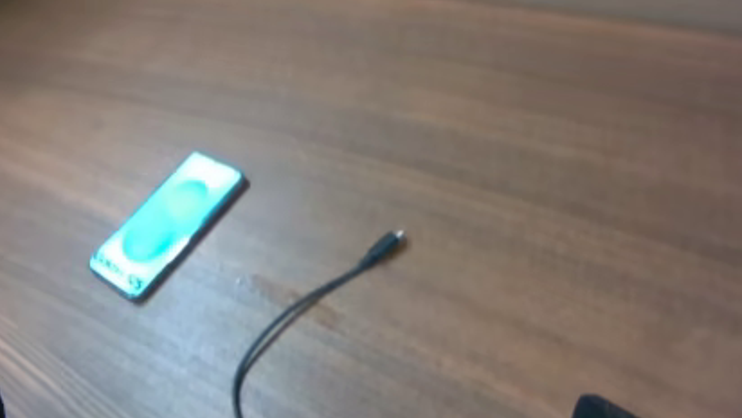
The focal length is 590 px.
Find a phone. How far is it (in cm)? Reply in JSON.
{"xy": [153, 238], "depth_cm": 49.8}
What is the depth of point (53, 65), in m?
0.73
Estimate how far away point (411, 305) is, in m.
0.41
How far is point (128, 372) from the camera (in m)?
0.43
